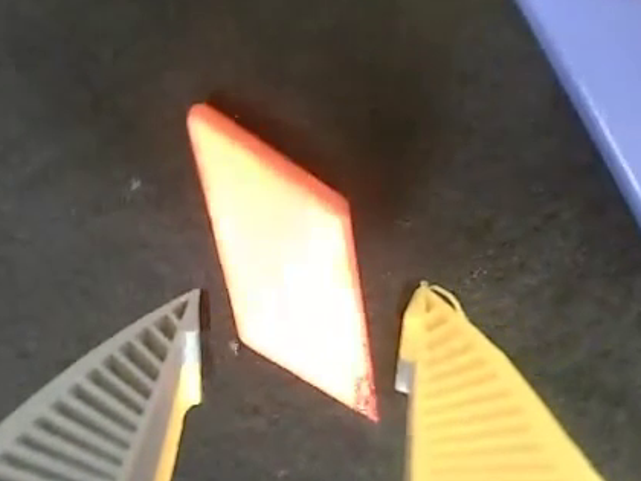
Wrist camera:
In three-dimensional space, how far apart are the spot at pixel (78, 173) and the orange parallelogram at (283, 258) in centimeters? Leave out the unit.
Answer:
4.4
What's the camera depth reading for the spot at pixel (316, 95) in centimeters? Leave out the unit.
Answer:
12.7
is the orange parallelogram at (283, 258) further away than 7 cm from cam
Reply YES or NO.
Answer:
YES
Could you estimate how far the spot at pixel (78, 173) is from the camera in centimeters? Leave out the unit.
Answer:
13.4
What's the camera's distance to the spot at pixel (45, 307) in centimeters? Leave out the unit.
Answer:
14.7
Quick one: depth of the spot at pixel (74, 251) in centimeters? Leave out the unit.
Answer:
14.0
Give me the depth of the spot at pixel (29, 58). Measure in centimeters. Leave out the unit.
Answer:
12.6
